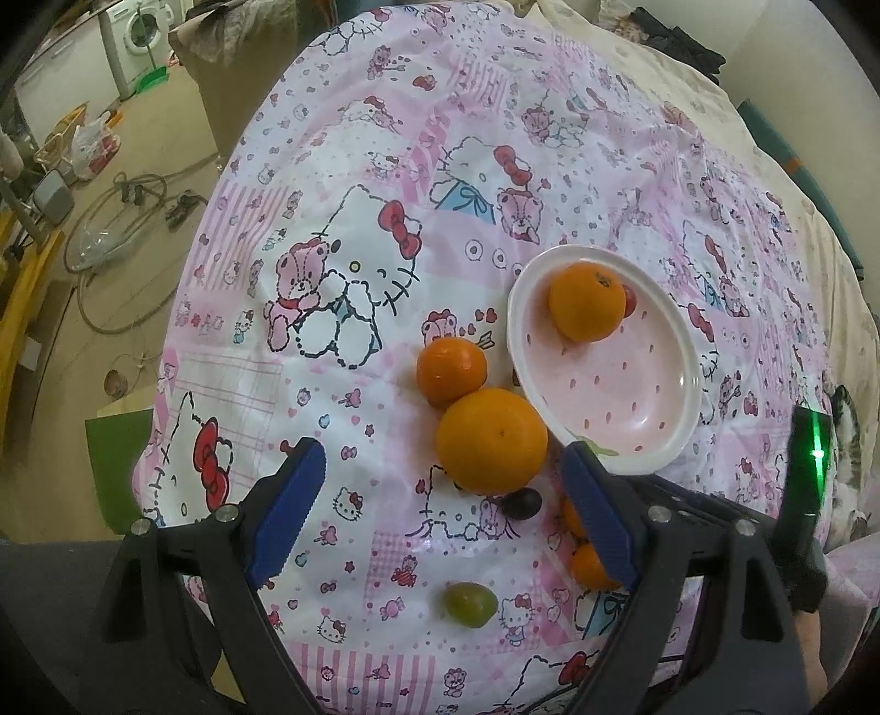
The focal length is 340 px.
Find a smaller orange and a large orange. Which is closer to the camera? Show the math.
Smaller orange: pixel (451, 370), depth ≈ 19.5 cm
Large orange: pixel (491, 440), depth ≈ 17.5 cm
Comparison: 17.5 < 19.5
Answer: large orange
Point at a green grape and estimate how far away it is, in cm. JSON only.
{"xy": [471, 604], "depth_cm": 15.8}
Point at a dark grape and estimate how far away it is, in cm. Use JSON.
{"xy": [523, 504], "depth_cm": 20.3}
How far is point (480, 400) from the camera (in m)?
0.186
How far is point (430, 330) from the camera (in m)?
0.231
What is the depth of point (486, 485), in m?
0.178
